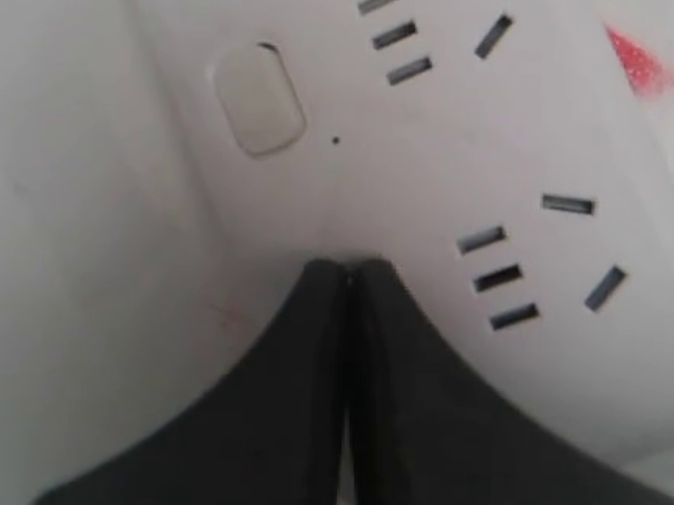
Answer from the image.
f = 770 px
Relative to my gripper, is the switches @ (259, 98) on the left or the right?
Left, as far as I can tell.
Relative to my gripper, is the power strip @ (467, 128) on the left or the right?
Right, as far as I can tell.
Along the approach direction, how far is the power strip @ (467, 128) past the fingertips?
2.2 cm in the pointing direction.
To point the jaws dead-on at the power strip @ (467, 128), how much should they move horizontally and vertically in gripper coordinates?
Move 2.0 cm right and 3.0 cm up.
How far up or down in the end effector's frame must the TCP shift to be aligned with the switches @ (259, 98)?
The gripper should go 3.3 cm up.
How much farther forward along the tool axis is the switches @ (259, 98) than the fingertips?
Around 3.0 cm forward.
